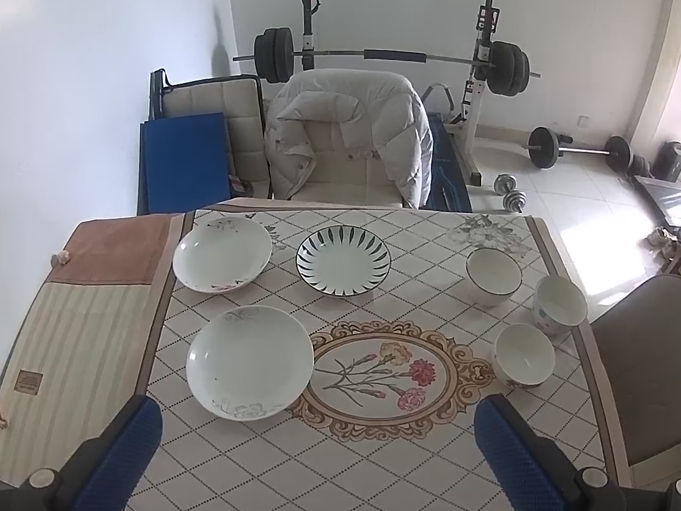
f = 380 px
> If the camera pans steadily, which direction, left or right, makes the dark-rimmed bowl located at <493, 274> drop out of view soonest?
left
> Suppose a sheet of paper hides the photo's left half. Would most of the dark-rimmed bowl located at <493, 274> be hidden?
no
